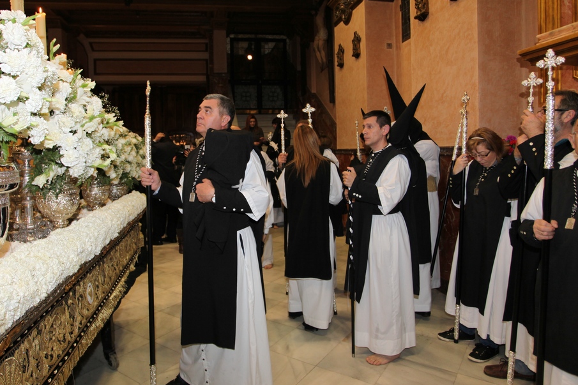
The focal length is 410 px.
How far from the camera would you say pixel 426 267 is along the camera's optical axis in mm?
4333

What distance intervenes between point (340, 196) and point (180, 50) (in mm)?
12721

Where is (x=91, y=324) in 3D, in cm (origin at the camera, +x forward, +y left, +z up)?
(233, 115, -76)

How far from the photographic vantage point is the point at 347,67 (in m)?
8.16

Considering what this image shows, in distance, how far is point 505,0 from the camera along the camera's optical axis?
4.52m

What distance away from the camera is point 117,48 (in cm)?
1433

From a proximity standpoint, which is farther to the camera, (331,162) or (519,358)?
(331,162)

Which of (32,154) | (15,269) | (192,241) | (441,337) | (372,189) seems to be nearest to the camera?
(15,269)

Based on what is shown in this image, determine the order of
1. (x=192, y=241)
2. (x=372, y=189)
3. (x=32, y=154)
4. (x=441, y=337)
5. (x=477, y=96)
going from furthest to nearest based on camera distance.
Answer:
(x=477, y=96) > (x=441, y=337) > (x=372, y=189) > (x=192, y=241) > (x=32, y=154)

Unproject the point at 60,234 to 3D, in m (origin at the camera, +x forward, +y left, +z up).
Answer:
(2.06, 1.19, -0.22)

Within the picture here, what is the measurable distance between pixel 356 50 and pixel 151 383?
261 inches

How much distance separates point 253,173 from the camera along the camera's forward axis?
2605mm

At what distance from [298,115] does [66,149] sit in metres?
12.2

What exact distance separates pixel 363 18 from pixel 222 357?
6.46 metres

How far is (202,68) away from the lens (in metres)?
14.8

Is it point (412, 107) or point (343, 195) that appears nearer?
point (412, 107)

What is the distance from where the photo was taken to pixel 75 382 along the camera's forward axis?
302 cm

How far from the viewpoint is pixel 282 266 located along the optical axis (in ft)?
20.2

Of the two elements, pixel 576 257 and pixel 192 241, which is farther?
pixel 192 241

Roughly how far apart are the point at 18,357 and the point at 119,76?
14772 mm

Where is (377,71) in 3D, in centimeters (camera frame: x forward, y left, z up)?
(735, -158, 220)

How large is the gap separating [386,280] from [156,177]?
1936mm

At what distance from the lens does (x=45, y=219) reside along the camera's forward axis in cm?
225
